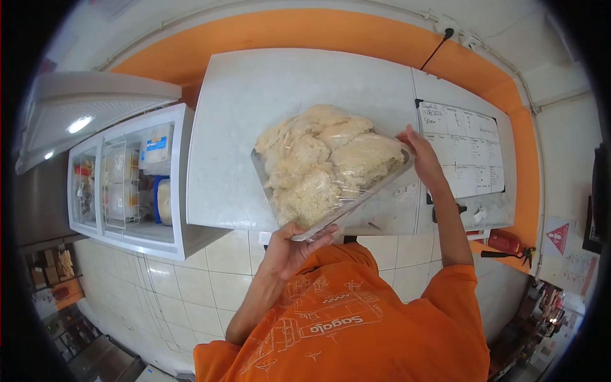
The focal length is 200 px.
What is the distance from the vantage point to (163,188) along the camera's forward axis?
2.992ft

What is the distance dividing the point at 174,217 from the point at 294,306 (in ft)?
2.084

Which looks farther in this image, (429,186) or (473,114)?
(473,114)

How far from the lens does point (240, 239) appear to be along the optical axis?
54.26 inches

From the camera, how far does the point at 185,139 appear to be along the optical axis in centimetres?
63.7

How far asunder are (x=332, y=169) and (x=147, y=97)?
69.6 centimetres

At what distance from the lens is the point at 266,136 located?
1.689 feet

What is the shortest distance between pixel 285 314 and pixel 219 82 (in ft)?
2.414

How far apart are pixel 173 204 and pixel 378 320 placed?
775 mm

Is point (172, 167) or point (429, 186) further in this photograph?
point (172, 167)

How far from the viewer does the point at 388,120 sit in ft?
2.005

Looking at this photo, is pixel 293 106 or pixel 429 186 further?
pixel 293 106

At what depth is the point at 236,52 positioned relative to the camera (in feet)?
1.885

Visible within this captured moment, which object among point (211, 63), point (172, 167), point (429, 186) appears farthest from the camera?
point (172, 167)

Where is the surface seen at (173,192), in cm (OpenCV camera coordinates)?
(-54.3, -0.1, 64.0)

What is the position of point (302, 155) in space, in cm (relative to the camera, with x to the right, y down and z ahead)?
(-1.5, -7.5, 39.7)

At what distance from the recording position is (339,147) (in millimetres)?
380

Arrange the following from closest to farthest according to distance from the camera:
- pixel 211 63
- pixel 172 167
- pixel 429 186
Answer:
1. pixel 429 186
2. pixel 211 63
3. pixel 172 167

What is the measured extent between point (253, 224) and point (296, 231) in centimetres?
33.2

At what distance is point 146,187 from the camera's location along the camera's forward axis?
0.993 m

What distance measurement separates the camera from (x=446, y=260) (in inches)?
13.15

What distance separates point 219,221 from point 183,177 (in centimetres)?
24.9

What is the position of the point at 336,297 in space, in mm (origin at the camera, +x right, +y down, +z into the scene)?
(50, 194, 322)
